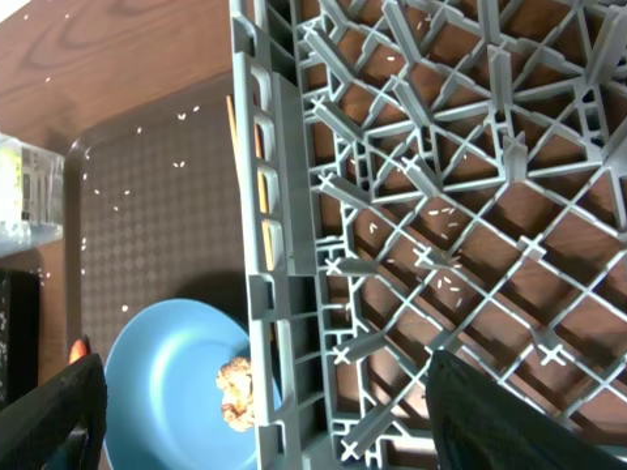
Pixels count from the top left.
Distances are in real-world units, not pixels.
Input: Based on this photo, what's the distance between the point at x=273, y=319 and the point at x=561, y=227? Tell me briefly.
Output: Approximately 7.7 inches.
Input: The point at x=596, y=92 to the point at x=422, y=48, how far? Tell me briefly.
Output: 4.5 inches
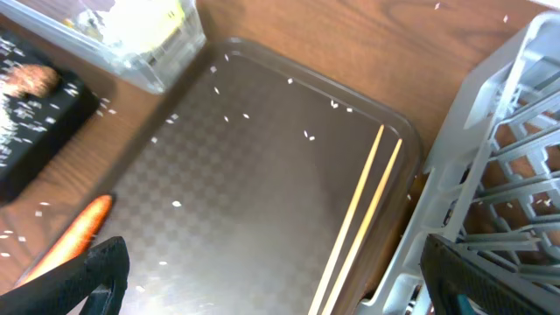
Input: Based on this photo, what's the distance between the point at x=405, y=291 and the point at x=516, y=45? Tell me briefly.
Output: Approximately 9.9 inches.
Input: The point at x=304, y=188 to the point at x=28, y=87, how far? Tell me briefly.
Output: 14.1 inches
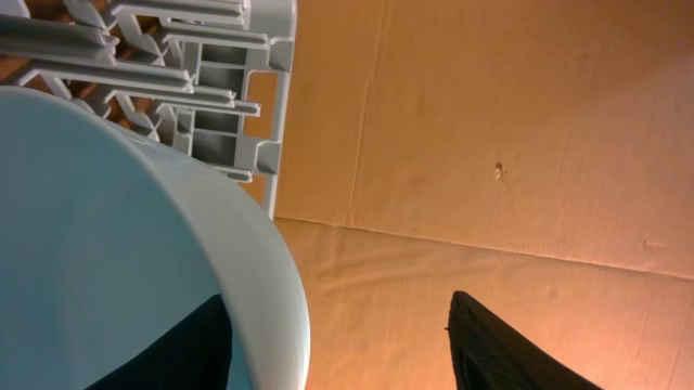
Input: Based on this photo, what's the distance between the point at x=450, y=76 and the point at x=637, y=272? Tell me briefly.
Output: Approximately 14.3 inches.
Input: The point at x=344, y=20 to the point at x=427, y=146, how far? Tell me briefly.
Output: 8.1 inches
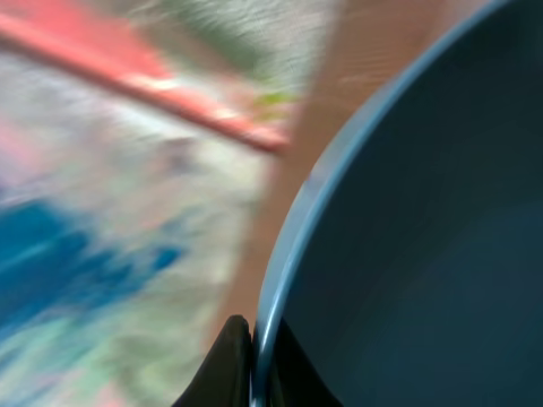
Input: Based on this photo, what's the distance between the point at x=311, y=110 and the point at x=244, y=189? Tell me briefly.
Output: Approximately 6.9 inches.
Input: The point at x=308, y=314 to the point at x=481, y=274, how far? Tell me briefly.
Output: 2.9 inches
